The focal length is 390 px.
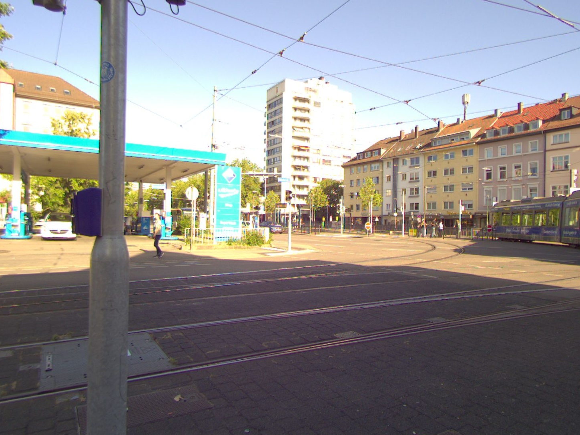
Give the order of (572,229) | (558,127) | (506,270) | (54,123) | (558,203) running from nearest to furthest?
(506,270) → (572,229) → (558,203) → (54,123) → (558,127)

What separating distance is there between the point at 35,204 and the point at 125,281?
55640 mm

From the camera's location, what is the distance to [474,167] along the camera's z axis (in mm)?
64325

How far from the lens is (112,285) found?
7.70 metres

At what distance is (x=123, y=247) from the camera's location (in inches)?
676

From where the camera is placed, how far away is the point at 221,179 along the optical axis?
64.6 feet

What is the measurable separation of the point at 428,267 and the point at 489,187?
189 ft

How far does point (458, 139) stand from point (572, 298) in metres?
65.2

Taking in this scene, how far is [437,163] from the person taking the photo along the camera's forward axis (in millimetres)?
70397

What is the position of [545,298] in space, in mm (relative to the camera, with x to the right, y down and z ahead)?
(4641, 1412, 7263)

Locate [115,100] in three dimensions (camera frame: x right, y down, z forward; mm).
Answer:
(-741, -479, 1660)

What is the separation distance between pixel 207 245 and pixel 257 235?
8.94ft

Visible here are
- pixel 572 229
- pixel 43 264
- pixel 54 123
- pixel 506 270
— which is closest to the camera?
pixel 506 270

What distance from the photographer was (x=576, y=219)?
77.3 feet

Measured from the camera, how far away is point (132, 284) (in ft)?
25.6

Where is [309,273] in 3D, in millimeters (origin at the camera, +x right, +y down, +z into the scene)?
(474, 1340, 9848)

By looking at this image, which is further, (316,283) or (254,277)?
(254,277)

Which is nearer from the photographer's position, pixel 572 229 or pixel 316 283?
pixel 316 283

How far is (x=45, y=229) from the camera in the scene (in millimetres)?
20360

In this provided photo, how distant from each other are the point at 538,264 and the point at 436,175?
61.0 meters

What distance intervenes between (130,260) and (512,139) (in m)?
61.1

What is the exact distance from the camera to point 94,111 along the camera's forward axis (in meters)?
1.54

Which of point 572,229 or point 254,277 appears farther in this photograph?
point 572,229
